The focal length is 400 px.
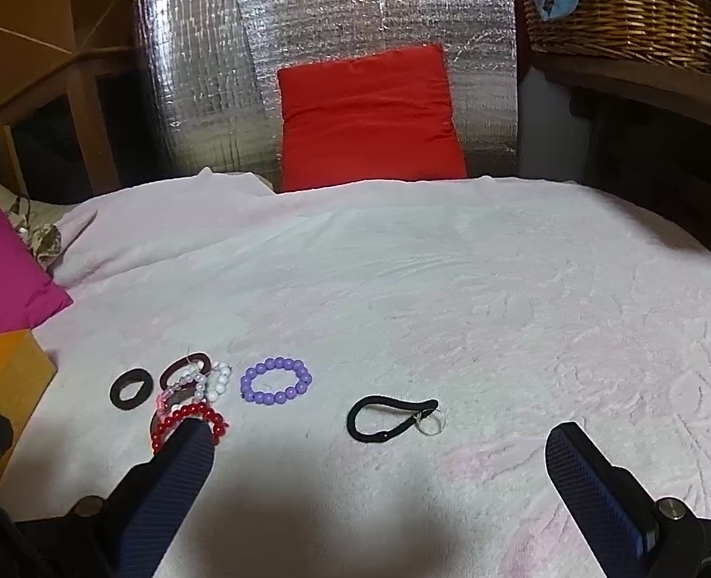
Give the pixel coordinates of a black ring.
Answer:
(131,388)

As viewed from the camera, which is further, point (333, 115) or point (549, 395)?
point (333, 115)

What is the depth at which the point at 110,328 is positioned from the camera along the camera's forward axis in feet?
1.433

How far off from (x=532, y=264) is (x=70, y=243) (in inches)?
30.48

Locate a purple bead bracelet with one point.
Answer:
[276, 382]

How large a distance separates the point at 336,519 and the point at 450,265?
1.009ft

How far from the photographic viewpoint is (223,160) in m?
1.062

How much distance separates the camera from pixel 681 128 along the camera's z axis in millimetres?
629

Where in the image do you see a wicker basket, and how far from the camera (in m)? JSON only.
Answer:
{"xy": [625, 9], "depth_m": 0.424}

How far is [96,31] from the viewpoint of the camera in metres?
0.728

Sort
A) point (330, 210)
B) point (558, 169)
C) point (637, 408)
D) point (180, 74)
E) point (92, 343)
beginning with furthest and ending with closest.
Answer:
point (558, 169)
point (180, 74)
point (330, 210)
point (92, 343)
point (637, 408)

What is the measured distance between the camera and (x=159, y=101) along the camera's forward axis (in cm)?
95.7

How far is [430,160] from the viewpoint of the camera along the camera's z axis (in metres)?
0.809

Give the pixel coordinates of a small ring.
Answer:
[390, 419]

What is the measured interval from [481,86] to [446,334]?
82.2cm

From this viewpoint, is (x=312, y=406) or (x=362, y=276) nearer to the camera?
(x=312, y=406)

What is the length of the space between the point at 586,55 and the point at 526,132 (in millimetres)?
387

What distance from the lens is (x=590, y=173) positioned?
99.8 centimetres

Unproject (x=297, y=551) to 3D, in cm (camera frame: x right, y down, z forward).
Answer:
(-3.6, 15.3, 19.6)

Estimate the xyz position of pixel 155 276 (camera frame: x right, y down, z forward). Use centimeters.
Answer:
(-29.9, -2.1, 54.4)

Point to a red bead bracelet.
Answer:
(172, 419)

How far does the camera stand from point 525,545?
0.176m

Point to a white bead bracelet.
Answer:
(217, 380)
